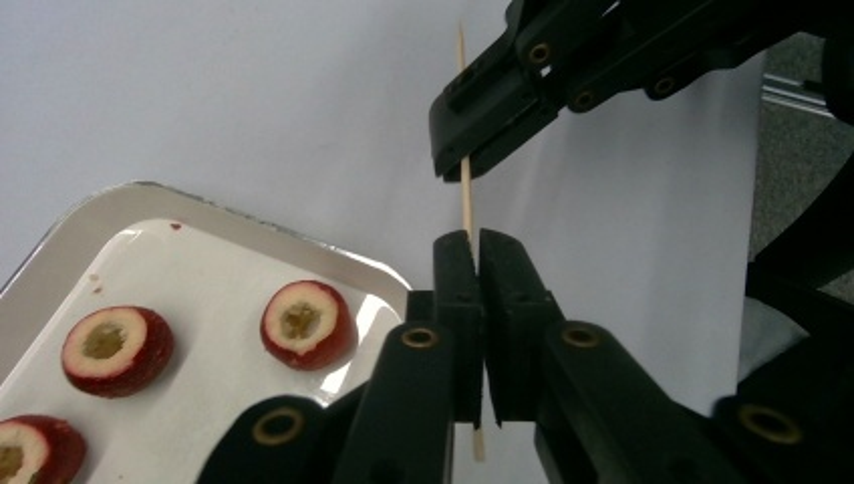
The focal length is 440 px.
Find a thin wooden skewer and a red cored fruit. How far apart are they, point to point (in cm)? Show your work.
Thin wooden skewer: at (466, 176), depth ≈ 14.1 cm
Red cored fruit: at (119, 341), depth ≈ 14.9 cm
Gap across the image ≈ 13.1 cm
Depth gap = 14.9 - 14.1 = 0.8 cm
Total distance = sqrt(gap across the image^2 + depth gap^2) = sqrt(13.1^2 + 0.8^2) = 13.1 cm
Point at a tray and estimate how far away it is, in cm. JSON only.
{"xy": [152, 249], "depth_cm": 17.9}
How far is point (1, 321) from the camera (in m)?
0.15
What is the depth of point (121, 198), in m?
0.17
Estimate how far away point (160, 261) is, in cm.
17.7
